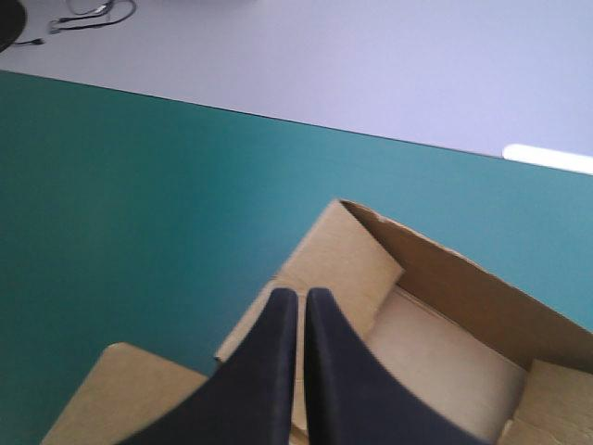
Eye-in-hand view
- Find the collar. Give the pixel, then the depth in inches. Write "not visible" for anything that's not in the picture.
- not visible
